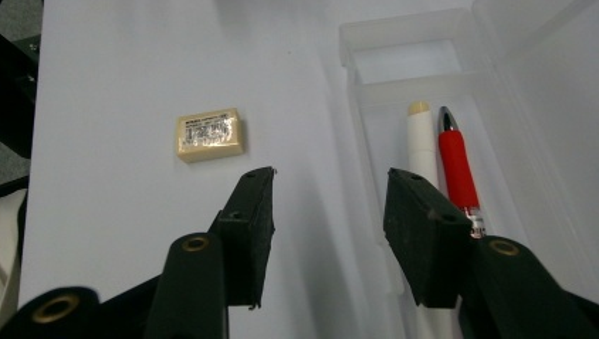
The depth of the white pen at pixel (x=423, y=143) is 0.15m.
From the camera's viewpoint, the closer of the red pen at pixel (x=456, y=162) and the spot at (x=81, y=21) is the red pen at pixel (x=456, y=162).
The small cream eraser at pixel (x=209, y=132) lies at roughly 0.16m from the camera.
The spot at (x=138, y=126) lies at roughly 0.18m from the camera.
